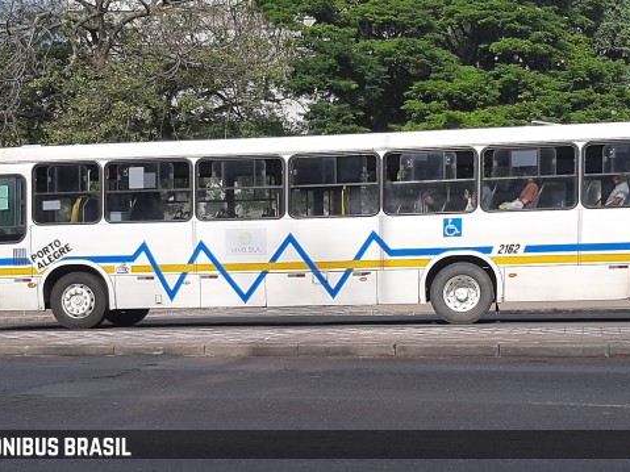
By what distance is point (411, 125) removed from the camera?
32.1 m

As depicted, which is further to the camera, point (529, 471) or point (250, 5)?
point (250, 5)

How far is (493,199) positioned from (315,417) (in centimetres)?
886

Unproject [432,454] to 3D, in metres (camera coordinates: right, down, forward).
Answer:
(0.80, 1.50, 7.45)

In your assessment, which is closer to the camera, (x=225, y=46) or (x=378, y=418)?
(x=378, y=418)

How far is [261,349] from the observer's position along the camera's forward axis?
13.1 m

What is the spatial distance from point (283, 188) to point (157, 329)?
3.02m

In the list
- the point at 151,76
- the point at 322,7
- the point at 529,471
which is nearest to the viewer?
the point at 529,471

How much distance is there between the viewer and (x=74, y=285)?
18.1m

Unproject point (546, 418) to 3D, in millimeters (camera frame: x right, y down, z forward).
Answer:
(1834, 1449, 8583)

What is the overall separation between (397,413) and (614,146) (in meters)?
9.14

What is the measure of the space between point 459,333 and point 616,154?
14.5 ft

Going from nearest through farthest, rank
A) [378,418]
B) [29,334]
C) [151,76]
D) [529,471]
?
[529,471], [378,418], [29,334], [151,76]

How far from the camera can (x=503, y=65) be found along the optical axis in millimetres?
34968

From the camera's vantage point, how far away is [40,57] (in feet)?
96.6

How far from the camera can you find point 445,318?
16940 mm

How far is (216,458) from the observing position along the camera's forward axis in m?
7.53

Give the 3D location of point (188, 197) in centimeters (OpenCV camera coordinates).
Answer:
(-206, -62, 1788)

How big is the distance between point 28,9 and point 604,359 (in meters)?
22.3

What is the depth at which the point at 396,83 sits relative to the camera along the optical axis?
115ft

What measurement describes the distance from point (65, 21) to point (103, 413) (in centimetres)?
2131

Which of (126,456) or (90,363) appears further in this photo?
(90,363)

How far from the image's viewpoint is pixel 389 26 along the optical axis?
117ft
